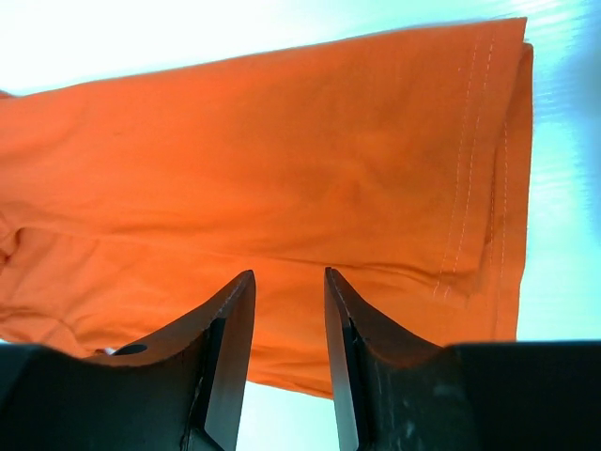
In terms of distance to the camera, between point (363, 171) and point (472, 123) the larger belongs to point (363, 171).
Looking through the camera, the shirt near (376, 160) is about 0.21 metres away.
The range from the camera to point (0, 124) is 0.29 metres.
